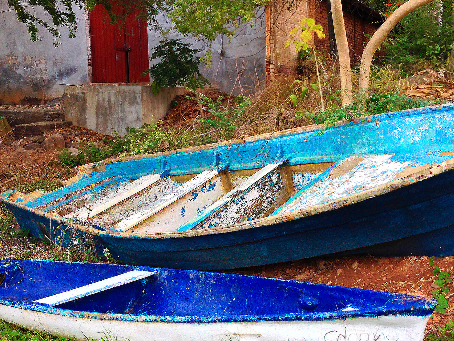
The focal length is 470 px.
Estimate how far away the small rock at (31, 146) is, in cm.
839.1
